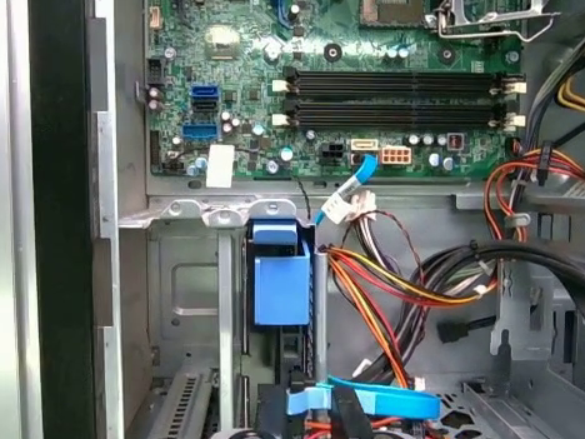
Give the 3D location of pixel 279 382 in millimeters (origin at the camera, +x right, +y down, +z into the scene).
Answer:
(-5, 63, 192)

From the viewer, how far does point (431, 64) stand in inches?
12.75

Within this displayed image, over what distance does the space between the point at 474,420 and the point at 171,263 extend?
218 millimetres

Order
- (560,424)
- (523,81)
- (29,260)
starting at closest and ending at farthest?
(560,424), (523,81), (29,260)

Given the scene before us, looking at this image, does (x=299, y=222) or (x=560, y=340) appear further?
(x=560, y=340)

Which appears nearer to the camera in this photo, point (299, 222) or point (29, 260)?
point (299, 222)

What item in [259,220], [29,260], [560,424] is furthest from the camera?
[29,260]

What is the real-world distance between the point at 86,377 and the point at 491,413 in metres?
0.243

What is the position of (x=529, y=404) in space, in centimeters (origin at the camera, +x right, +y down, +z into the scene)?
(15.3, 12.0, 32.4)

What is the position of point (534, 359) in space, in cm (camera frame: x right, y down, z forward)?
(14.4, 8.3, 29.8)

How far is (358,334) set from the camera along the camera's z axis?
0.347 m

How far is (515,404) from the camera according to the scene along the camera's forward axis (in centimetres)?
33.2

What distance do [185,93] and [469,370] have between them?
0.901ft

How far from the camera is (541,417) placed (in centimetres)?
31.0

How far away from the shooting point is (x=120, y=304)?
0.175 m

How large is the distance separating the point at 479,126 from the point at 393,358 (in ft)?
0.524

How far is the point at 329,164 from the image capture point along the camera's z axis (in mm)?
323

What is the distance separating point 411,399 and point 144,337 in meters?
0.187

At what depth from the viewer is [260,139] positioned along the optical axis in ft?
1.046

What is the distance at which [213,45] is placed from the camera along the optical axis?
313 mm

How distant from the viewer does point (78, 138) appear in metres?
0.162

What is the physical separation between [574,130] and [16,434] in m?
0.443

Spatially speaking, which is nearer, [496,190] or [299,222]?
[299,222]
